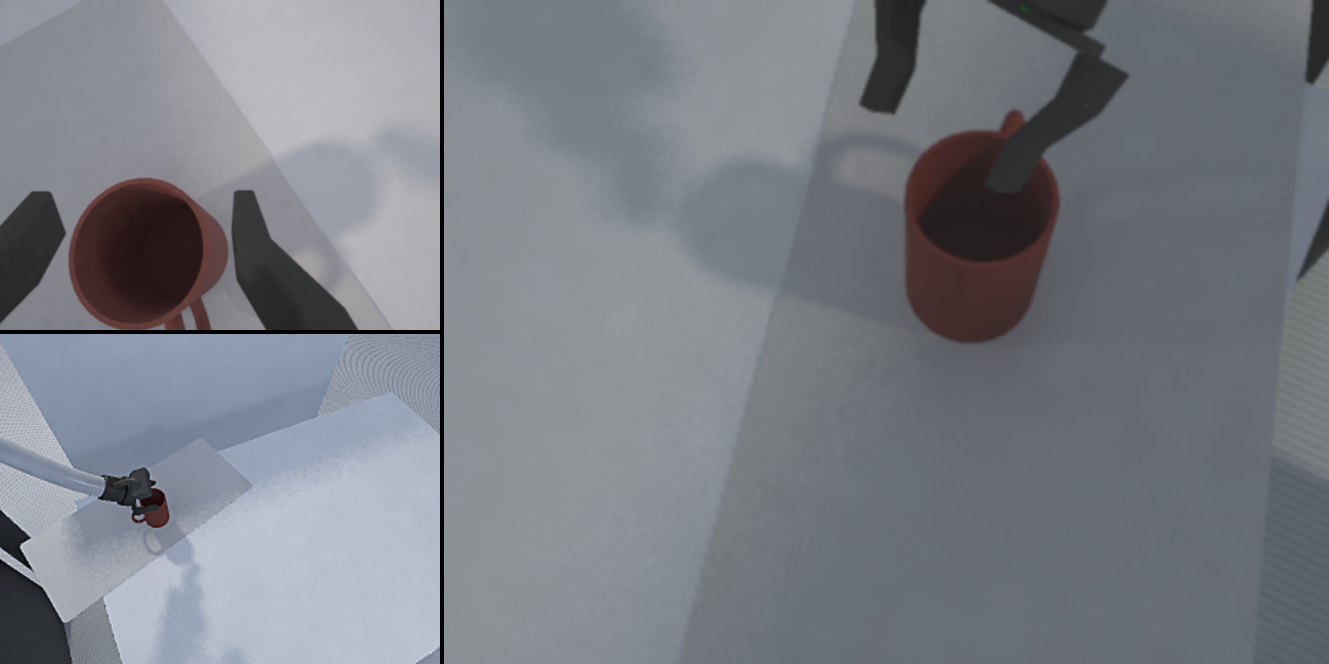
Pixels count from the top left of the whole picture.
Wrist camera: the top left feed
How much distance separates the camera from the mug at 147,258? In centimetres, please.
25 centimetres
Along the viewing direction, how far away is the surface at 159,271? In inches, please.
10 inches
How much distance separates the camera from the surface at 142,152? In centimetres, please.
28 centimetres
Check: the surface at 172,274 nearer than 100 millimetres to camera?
no
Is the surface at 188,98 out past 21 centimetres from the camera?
yes
